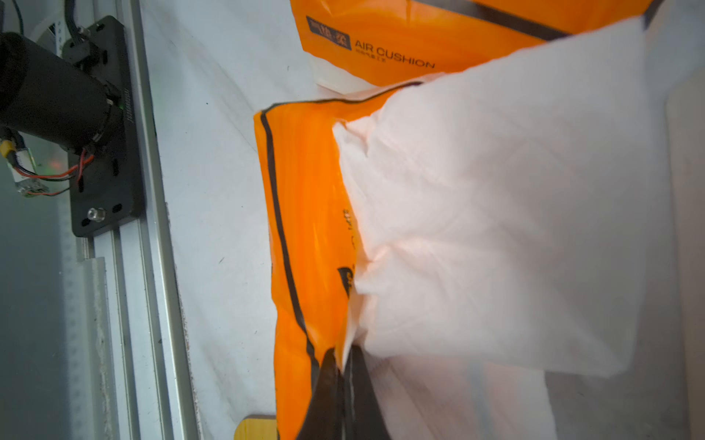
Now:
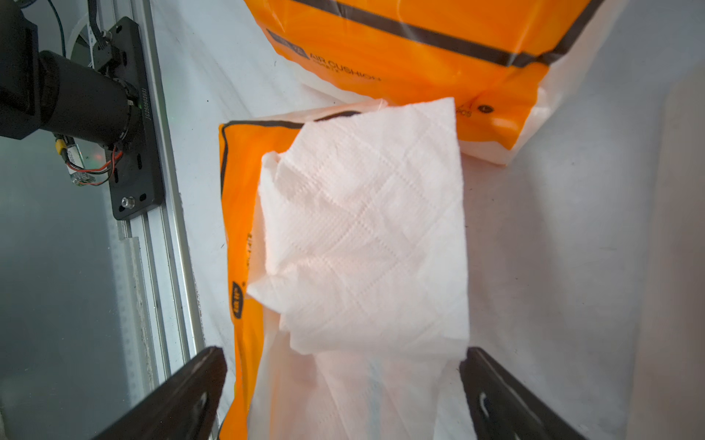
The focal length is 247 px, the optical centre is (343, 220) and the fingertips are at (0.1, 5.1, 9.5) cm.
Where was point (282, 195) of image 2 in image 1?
[378, 172]
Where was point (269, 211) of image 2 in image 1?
[361, 190]
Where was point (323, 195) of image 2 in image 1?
[425, 172]
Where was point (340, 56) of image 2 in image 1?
[395, 41]
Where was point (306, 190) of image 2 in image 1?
[404, 167]
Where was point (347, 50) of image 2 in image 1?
[407, 32]
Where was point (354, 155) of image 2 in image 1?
[471, 118]
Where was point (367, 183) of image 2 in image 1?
[489, 153]
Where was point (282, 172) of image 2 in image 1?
[376, 146]
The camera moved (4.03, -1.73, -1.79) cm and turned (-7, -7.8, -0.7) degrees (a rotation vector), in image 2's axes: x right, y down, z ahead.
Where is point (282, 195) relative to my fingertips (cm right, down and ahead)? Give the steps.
Match in image 1: (378, 172)
Lens distortion: small
Corrected for the turn = (378, 172) rotated by (7, 7.8, 0.7) degrees = (416, 138)
Disparity in x = 416 - 282 = 134 px
Pixels from centre = 416 - 343 = 73 px
Depth = (focal length * move right - pixels from centre * move ahead) / disparity = (247 * 4.03 - 73 * (-1.79)) / 134 = (995.41 - (-130.67)) / 134 = 1126.08 / 134 = 8.4 cm
Right of the camera = (x - centre x) * depth / focal length = (282 - 343) * 8.4 / 247 = -2.1 cm
Down from the camera = (y - centre y) * depth / focal length = (195 - 220) * 8.4 / 247 = -0.9 cm
From the fingertips = (right, down, depth) - fingertips = (-2.1, -0.9, 8.4) - (0.1, 5.1, 9.5) = (-2.2, -6.0, -1.1) cm
Would the fingertips close on that exact spot? no
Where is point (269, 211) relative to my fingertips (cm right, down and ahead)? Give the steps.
Match in image 1: (361, 190)
Lens distortion: small
Corrected for the turn = (361, 190) rotated by (7, 7.8, 0.7) degrees = (397, 158)
Disparity in x = 397 - 269 = 128 px
Pixels from centre = 397 - 343 = 54 px
Depth = (focal length * move right - pixels from centre * move ahead) / disparity = (247 * 4.03 - 54 * (-1.79)) / 128 = (995.41 - (-96.66)) / 128 = 1092.07 / 128 = 8.5 cm
Right of the camera = (x - centre x) * depth / focal length = (269 - 343) * 8.5 / 247 = -2.5 cm
Down from the camera = (y - centre y) * depth / focal length = (211 - 220) * 8.5 / 247 = -0.3 cm
From the fingertips = (right, down, depth) - fingertips = (-2.5, -0.3, 8.5) - (0.1, 5.1, 9.5) = (-2.6, -5.4, -1.0) cm
Would the fingertips close on that exact spot? no
